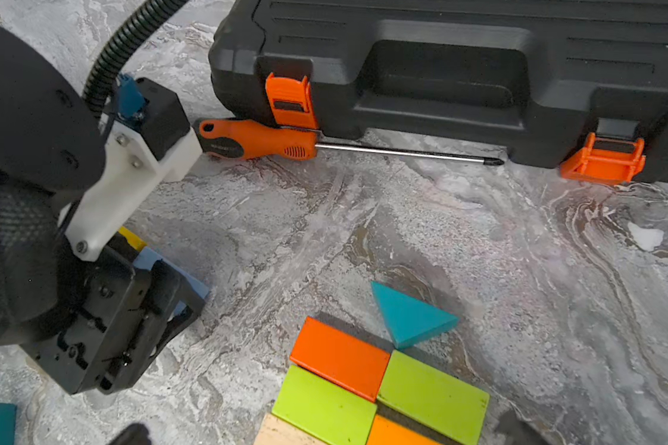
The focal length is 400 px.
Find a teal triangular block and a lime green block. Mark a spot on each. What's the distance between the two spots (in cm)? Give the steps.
Teal triangular block: pixel (416, 322), depth ≈ 24.6 cm
Lime green block: pixel (317, 406), depth ≈ 24.7 cm
Offset across the image ≈ 7.8 cm
Depth offset = 24.7 - 24.6 = 0.1 cm
Total distance = √(offset across the image² + depth offset²) = √(7.8² + 0.1²) = 7.8 cm
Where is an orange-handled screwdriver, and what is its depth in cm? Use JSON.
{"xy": [230, 138], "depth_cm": 33.1}
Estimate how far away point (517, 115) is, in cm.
27.2
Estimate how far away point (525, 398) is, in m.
0.24
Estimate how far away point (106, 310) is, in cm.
20.4
